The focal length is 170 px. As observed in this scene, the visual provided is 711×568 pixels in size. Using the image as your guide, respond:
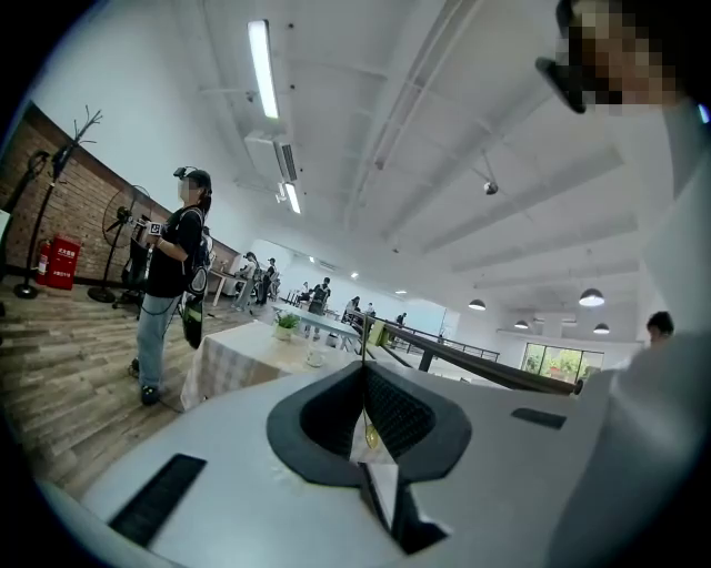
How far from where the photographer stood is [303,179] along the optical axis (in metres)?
3.221

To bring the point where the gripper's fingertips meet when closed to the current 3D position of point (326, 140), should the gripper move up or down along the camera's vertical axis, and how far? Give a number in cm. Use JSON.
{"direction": "up", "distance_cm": 229.4}

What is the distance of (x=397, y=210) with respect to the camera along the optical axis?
10.678 ft

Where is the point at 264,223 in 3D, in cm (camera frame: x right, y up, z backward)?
(-261.3, 172.4, -432.3)

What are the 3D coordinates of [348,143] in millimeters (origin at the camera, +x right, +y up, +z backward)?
(-113, 2104, -2084)

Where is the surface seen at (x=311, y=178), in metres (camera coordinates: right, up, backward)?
(-0.924, 2.209, -3.106)

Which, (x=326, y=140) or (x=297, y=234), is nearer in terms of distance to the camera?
(x=326, y=140)

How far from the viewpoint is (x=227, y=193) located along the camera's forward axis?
2716mm

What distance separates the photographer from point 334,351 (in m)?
1.100

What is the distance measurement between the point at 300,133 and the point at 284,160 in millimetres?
590

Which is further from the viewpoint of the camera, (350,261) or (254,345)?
(350,261)

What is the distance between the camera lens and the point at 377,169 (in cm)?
238.9

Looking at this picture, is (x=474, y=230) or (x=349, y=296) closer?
(x=474, y=230)

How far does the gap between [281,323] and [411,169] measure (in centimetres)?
269.8

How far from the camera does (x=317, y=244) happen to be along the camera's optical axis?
176.16 inches

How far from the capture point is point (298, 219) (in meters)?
4.409

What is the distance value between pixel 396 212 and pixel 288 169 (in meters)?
2.221

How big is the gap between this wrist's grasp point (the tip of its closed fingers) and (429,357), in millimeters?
966

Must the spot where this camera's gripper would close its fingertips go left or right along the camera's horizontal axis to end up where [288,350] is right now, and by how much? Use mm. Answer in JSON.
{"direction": "left", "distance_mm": 367}

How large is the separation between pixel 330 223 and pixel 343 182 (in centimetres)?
160.5

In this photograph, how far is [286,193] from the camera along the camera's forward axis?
290.6cm

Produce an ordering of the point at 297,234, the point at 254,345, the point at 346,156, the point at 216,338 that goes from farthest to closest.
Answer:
1. the point at 297,234
2. the point at 346,156
3. the point at 254,345
4. the point at 216,338

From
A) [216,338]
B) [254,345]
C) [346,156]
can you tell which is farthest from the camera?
[346,156]

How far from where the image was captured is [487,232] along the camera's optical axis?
8.688 feet

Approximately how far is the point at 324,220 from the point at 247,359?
4453mm

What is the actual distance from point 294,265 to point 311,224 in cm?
133.1

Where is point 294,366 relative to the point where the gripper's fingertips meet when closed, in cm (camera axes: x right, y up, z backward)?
(-27.3, -31.1, -55.1)
